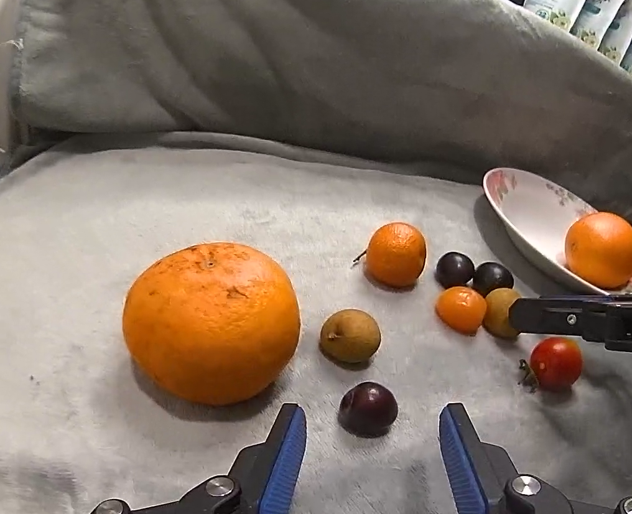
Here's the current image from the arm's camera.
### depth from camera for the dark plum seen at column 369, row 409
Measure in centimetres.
About 13.9 centimetres from the camera.

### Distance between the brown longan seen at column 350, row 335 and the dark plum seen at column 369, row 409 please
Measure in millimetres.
Approximately 37 millimetres.

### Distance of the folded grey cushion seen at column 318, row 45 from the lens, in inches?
It's about 10.6 inches away.

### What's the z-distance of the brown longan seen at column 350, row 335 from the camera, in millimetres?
I'd say 166 millimetres.

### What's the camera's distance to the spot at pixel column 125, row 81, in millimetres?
276 millimetres, roughly.

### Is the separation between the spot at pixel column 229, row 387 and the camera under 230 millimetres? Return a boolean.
True

